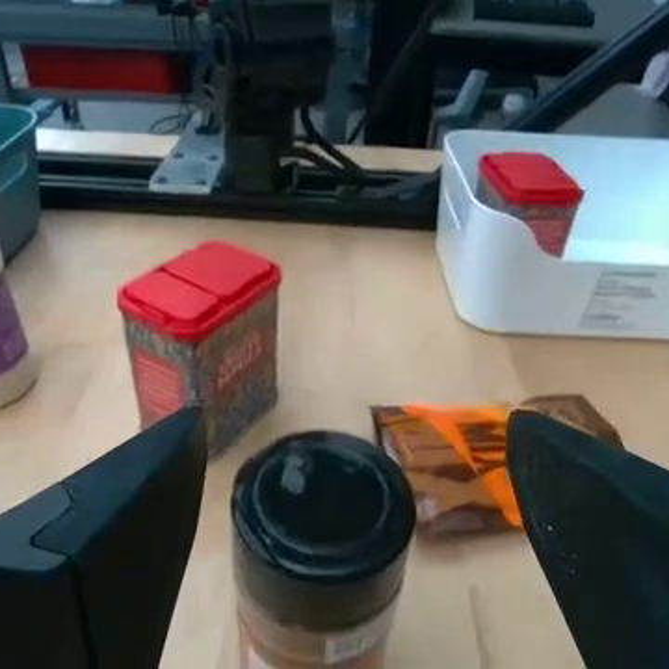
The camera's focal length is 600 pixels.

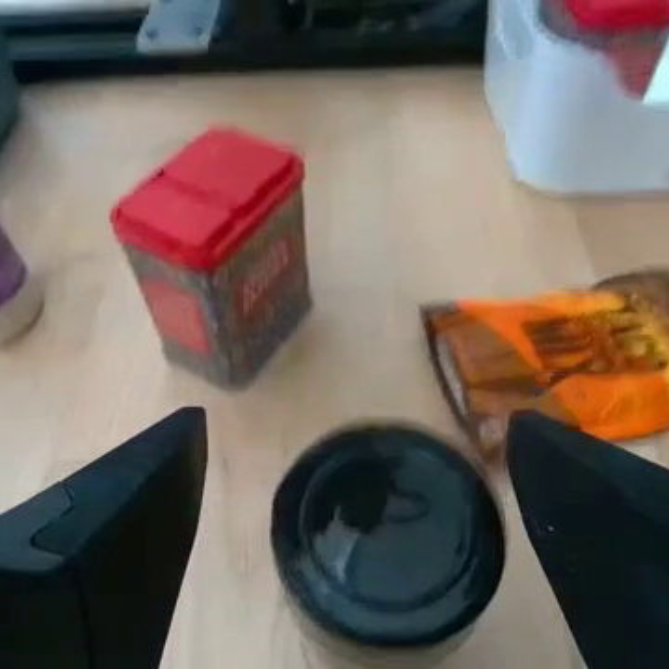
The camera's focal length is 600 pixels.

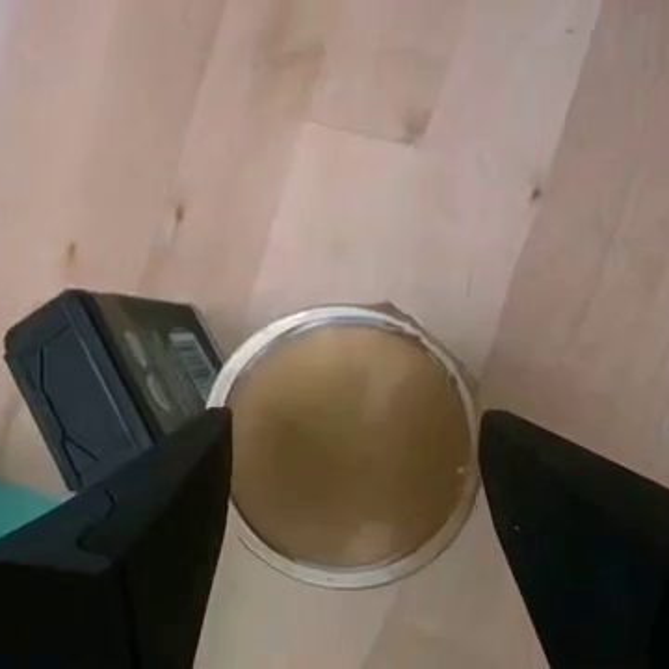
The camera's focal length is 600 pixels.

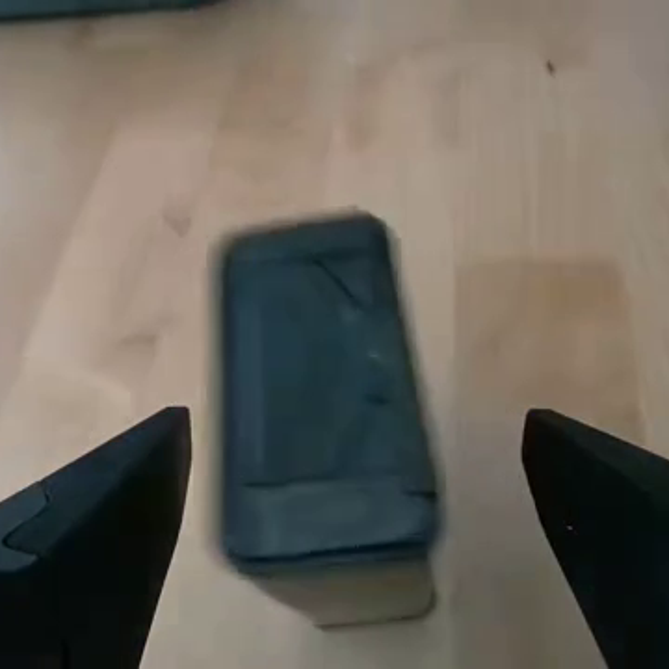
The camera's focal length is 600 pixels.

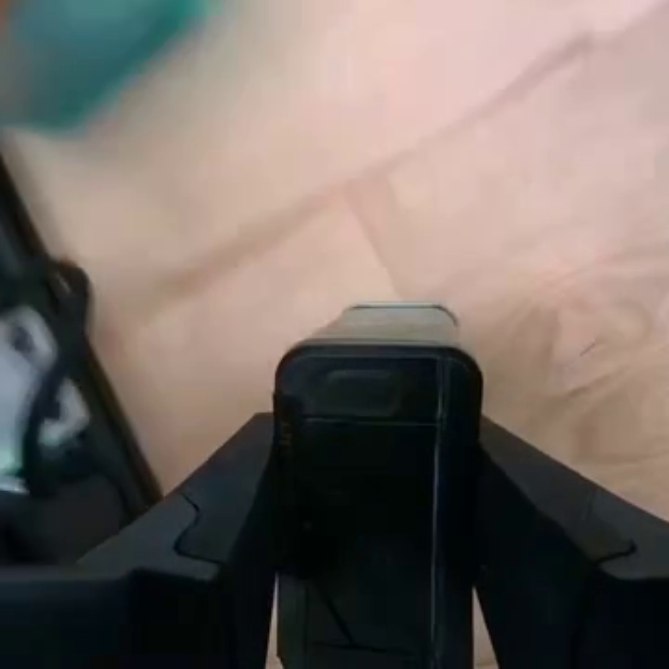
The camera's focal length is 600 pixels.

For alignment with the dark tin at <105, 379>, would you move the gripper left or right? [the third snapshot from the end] Left
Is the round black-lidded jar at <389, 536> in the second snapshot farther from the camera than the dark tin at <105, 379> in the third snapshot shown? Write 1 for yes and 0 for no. 0
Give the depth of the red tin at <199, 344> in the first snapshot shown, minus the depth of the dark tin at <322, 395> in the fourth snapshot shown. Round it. 16 centimeters
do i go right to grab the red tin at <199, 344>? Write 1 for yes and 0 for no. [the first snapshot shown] 0
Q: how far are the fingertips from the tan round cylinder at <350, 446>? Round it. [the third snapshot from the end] 1 centimeter
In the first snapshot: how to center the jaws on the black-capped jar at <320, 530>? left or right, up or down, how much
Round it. Left by 1 centimeter / down by 3 centimeters
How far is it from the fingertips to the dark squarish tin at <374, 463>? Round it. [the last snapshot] 2 centimeters
